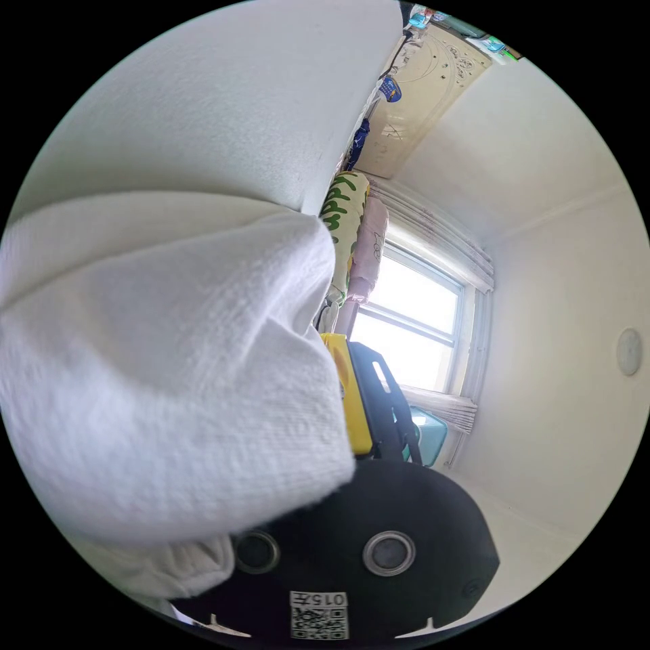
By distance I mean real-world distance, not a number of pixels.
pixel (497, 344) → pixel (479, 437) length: 159 cm
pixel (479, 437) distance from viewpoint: 222 cm
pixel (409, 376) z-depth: 277 cm
